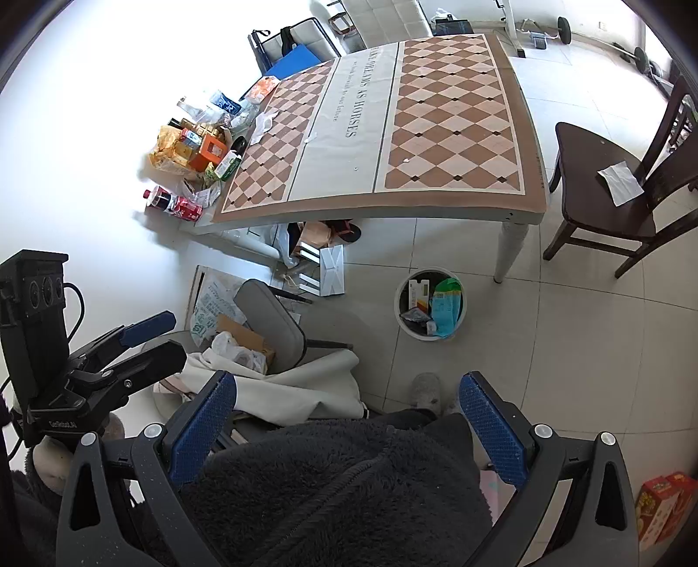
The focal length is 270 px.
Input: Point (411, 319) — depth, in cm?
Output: Around 91.3 cm.
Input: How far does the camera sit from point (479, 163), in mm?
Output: I'd estimate 420 mm.
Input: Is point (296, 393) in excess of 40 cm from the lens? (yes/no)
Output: yes
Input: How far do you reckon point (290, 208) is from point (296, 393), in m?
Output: Close to 0.536 m.
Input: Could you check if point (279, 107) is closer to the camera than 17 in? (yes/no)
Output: no
